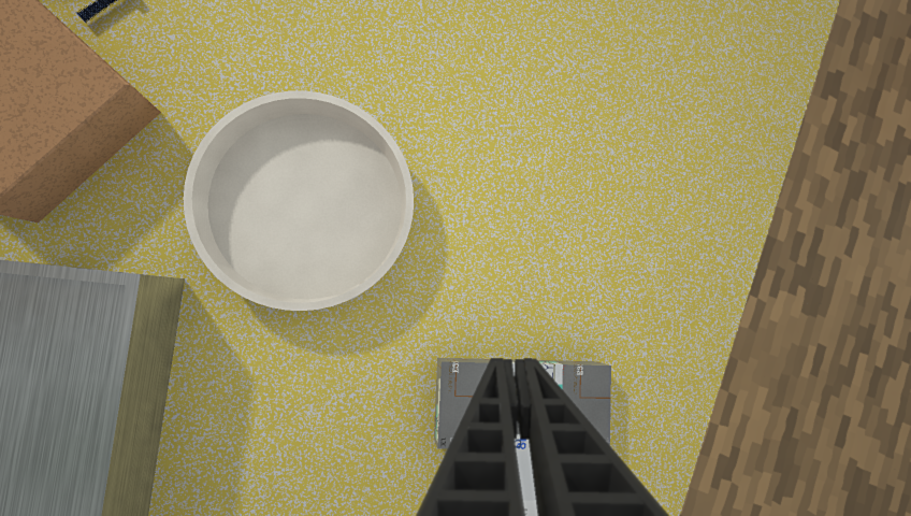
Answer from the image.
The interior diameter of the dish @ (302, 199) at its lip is 9.6 cm.
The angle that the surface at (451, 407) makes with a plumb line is 90 degrees.
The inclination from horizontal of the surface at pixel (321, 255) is 0 degrees.
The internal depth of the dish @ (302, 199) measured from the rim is 1.6 cm.
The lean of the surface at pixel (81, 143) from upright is 0 degrees.
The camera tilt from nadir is 10 degrees.
